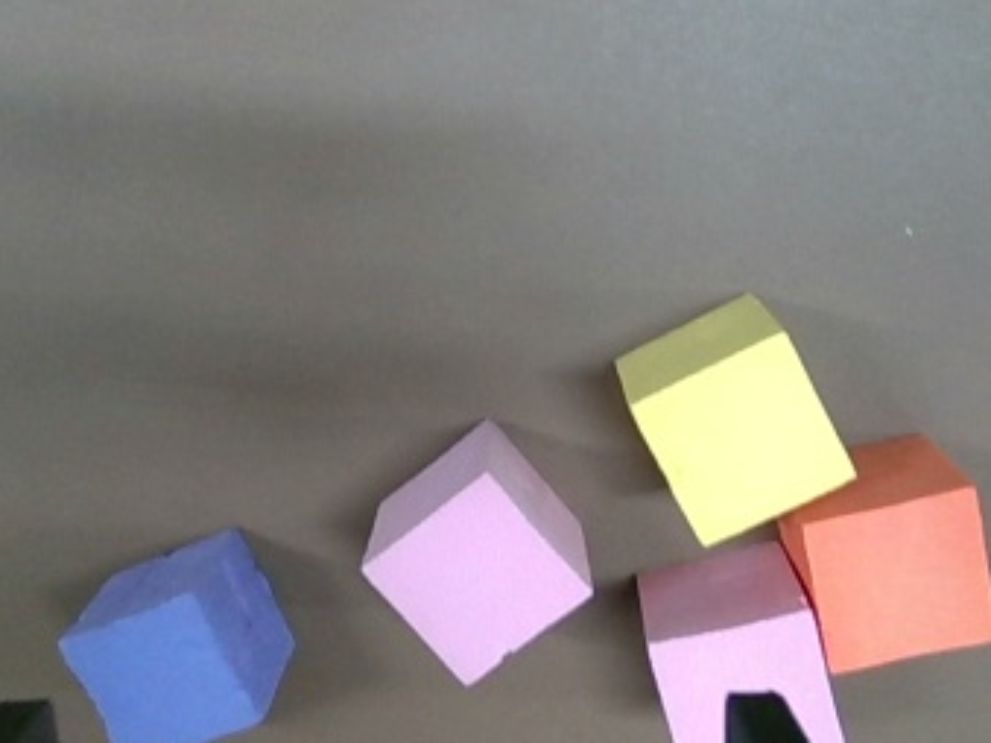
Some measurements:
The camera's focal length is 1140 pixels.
Question: is the red block at [887, 554] thinner than 0.1 m across
Answer yes or no.
Answer: Yes

Question: Can the hand, opened 0.03 m, get around the purple block at [179, 650]? Answer yes or no.
Answer: No

Question: Depth of the red block at [887, 554] from the viewer? (Unit: metres)
Answer: The image puts the red block at [887, 554] at a depth of 0.393 m.

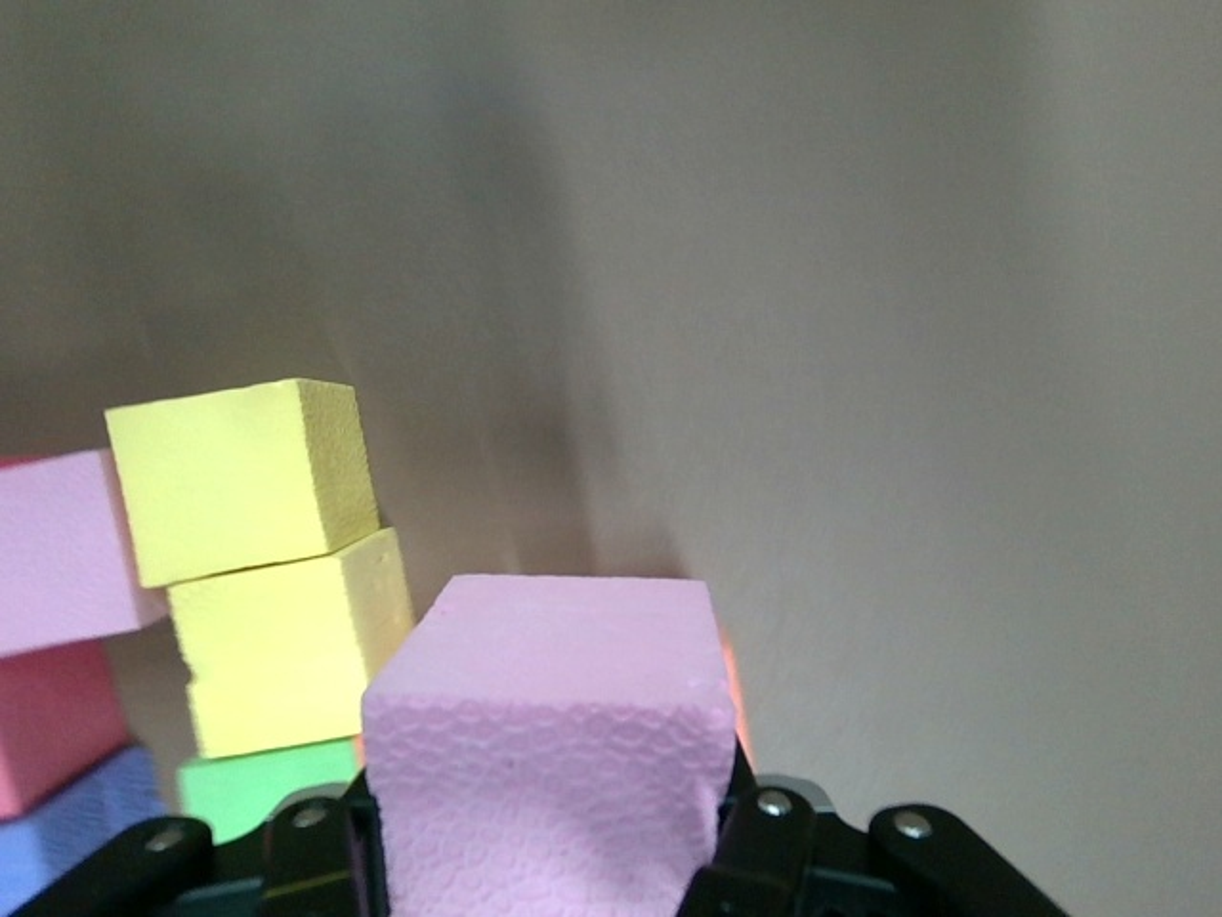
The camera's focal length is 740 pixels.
Question: is the yellow block at [239, 478] thinner than 0.1 m across
Answer yes or no.
Answer: Yes

Question: Depth of the pink foam cube at [62, 715] from the viewer? (Unit: metres)
Answer: The image puts the pink foam cube at [62, 715] at a depth of 0.272 m.

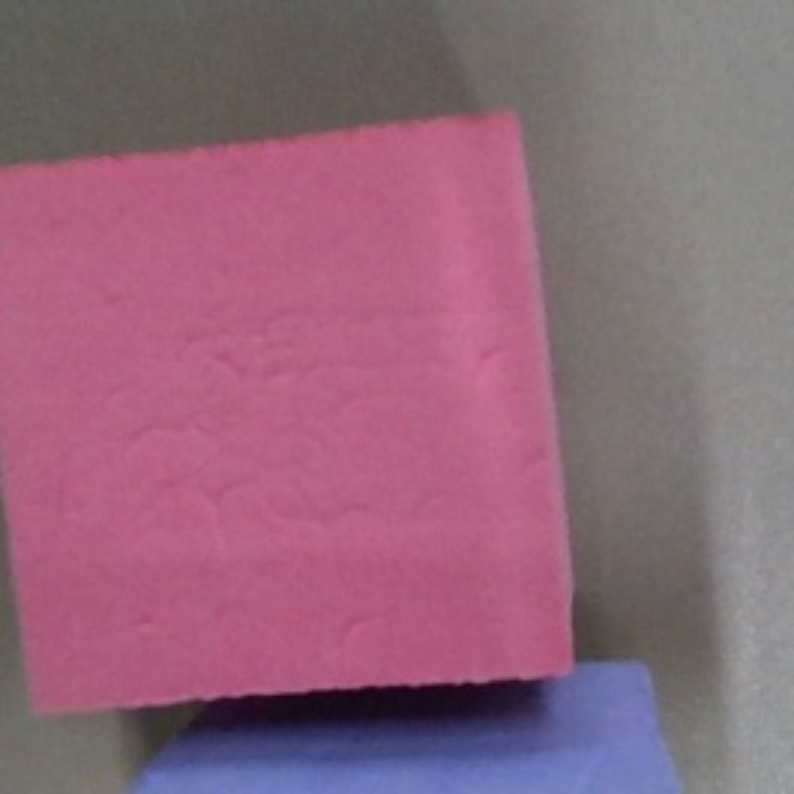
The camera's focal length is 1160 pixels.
Question: is the pink block thinner than 0.08 m across
Answer yes or no.
Answer: Yes

Question: Depth of the pink block from the viewer? (Unit: metres)
Answer: The image puts the pink block at a depth of 0.120 m.

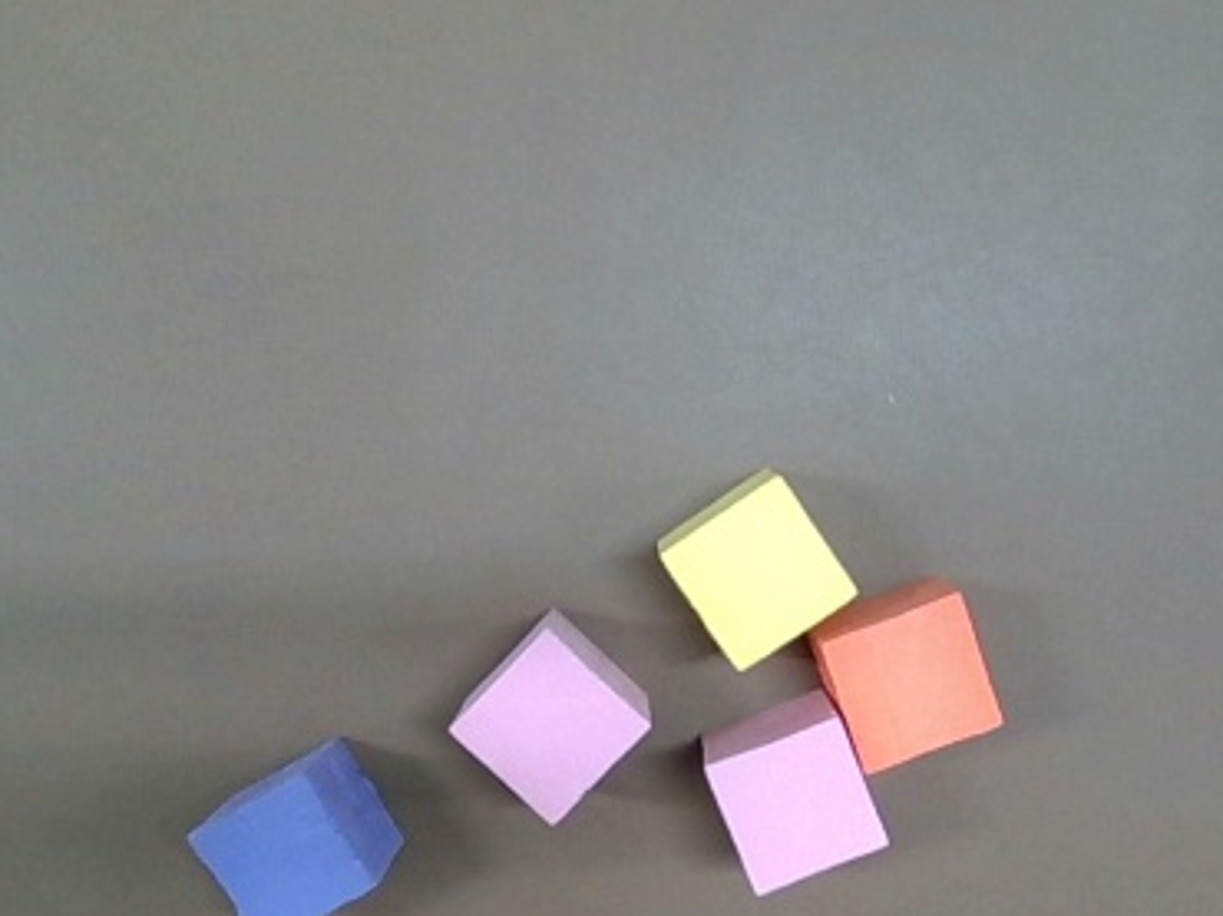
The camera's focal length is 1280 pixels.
Question: Depth of the purple block at [302, 841] from the viewer? (Unit: metres)
Answer: The image puts the purple block at [302, 841] at a depth of 0.528 m.

